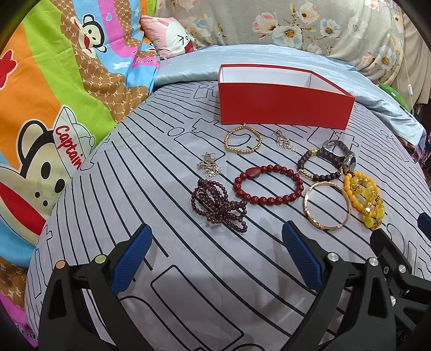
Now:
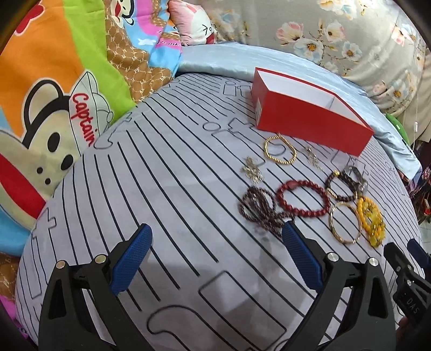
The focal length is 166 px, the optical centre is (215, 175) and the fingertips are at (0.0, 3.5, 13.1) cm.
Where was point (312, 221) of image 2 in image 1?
[279, 208]
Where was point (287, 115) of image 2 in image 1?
[248, 103]
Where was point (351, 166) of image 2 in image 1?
[334, 140]
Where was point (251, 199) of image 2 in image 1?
[203, 193]
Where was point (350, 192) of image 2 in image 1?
[334, 169]
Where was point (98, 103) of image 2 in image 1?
[79, 131]
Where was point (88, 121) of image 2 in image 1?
[73, 148]
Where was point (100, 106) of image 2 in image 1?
[81, 134]
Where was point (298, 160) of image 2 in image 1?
[264, 145]
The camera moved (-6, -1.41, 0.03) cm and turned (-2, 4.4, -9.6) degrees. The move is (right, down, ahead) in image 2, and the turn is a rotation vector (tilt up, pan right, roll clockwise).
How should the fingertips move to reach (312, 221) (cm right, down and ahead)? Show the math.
Same point in image 1: (279, 208)
Lens distortion: too large to triangulate
Depth by eye ≈ 14.9 cm
Right of the camera ≈ 10.2 cm
Down from the camera ≈ 4.9 cm
Offset = (right, down, depth) - fingertips = (10.2, 4.9, 14.9) - (0.0, 3.5, 13.1) = (10.2, 1.4, 1.8) cm
Between the fingers? no
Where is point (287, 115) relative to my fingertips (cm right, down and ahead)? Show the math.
Same point in image 1: (248, 103)
Lens distortion: too large to triangulate
Depth by eye ≈ 22.3 cm
Right of the camera ≈ 10.8 cm
Down from the camera ≈ -9.1 cm
Offset = (right, down, depth) - fingertips = (10.8, -9.1, 22.3) - (0.0, 3.5, 13.1) = (10.8, -12.6, 9.2) cm
Between the fingers? no
